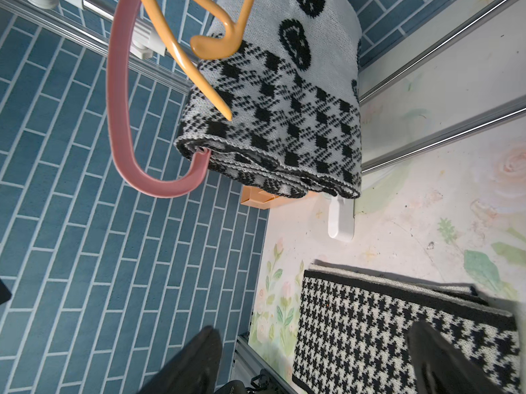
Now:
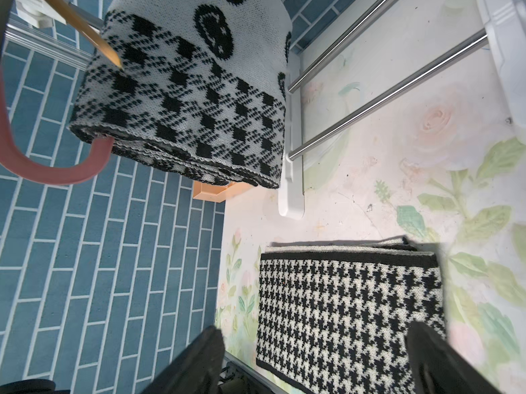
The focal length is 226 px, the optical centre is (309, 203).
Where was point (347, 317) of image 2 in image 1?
[399, 359]
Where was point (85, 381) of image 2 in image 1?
[138, 363]
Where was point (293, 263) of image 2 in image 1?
[339, 287]
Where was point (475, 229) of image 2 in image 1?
out of view
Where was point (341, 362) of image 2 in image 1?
out of view
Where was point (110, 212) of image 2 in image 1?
[170, 211]
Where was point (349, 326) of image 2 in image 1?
[400, 369]
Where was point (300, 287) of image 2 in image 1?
[346, 314]
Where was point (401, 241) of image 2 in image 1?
[468, 290]
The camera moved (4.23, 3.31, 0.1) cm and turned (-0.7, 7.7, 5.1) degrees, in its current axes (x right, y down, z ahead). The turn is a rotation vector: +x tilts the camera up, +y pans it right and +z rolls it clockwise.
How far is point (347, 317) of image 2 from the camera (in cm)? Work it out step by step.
Match in image 1: (399, 359)
Lens distortion: small, but non-square pixels can throw off triangulation
Depth: about 33.1 cm
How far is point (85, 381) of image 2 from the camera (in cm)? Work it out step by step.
Match in image 1: (138, 363)
Lens distortion: small, but non-square pixels can throw off triangulation
Depth: about 55.6 cm
